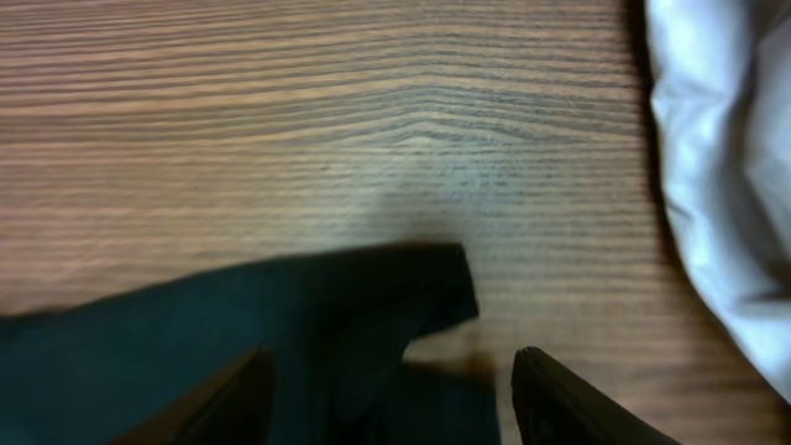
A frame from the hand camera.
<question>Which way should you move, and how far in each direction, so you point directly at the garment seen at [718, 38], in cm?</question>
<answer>9.7 cm to the right, then 7.1 cm up</answer>
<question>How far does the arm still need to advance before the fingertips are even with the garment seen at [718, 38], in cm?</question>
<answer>5.9 cm</answer>
